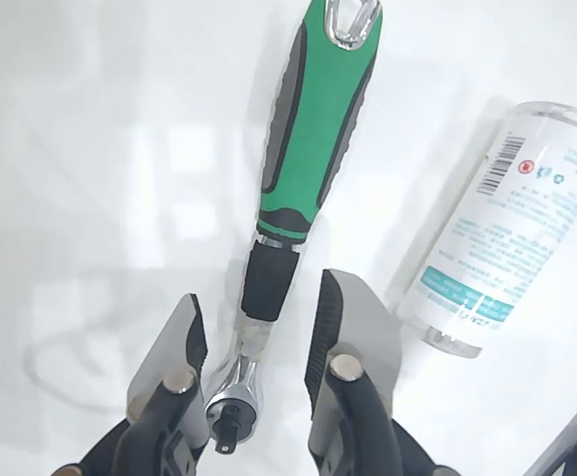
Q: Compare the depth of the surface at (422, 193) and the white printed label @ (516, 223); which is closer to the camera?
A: The white printed label @ (516, 223) is closest.
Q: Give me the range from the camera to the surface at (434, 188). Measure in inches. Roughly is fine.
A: It's about 6 in away.
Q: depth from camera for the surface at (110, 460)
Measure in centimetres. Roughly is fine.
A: The surface at (110, 460) sits about 7 cm away.
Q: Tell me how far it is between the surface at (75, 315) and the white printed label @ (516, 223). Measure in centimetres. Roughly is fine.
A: Just about 19 cm.
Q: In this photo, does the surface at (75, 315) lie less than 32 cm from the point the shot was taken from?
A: Yes.
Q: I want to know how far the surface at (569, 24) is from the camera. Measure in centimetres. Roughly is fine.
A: Its depth is about 13 cm.
